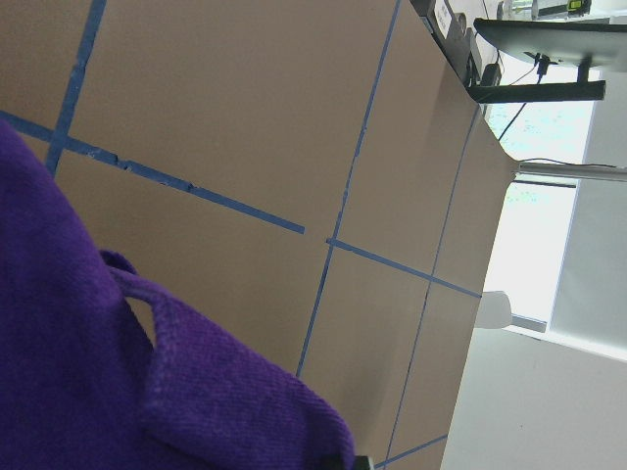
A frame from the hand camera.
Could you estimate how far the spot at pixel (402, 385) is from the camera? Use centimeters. 96.2 centimeters
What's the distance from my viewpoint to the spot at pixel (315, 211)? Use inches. 24.4 inches
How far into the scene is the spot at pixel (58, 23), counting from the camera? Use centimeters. 33.1 centimeters
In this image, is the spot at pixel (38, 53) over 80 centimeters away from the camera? Nope
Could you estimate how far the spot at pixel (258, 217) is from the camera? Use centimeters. 53.2 centimeters
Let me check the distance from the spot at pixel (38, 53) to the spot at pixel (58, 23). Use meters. 0.028 meters
